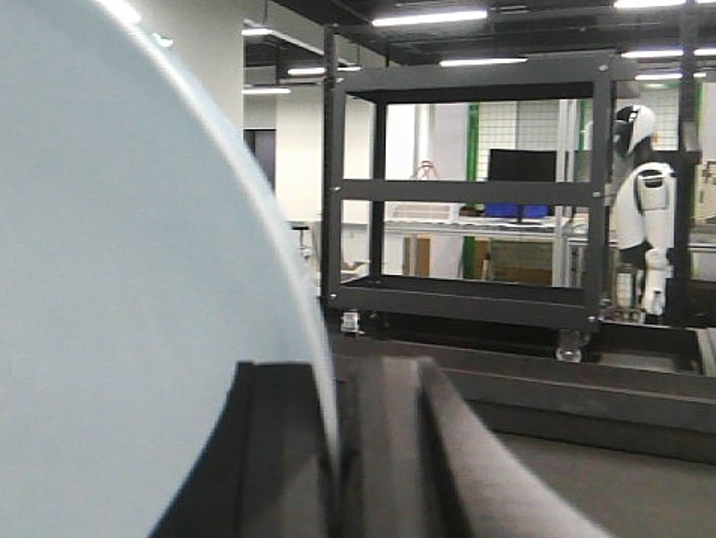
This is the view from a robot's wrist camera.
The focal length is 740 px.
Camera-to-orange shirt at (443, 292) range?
I don't see any orange shirt in this image.
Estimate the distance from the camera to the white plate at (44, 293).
about 14.1cm
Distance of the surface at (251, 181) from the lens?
about 10.8cm
